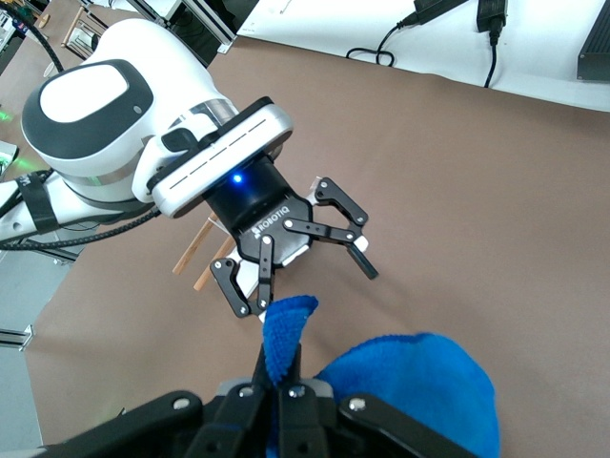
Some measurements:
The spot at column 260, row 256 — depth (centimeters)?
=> 31.6
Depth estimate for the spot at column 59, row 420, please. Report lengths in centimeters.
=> 92.6
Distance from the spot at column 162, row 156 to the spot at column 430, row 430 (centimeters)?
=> 27.5
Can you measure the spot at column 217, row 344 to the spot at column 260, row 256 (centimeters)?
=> 48.9
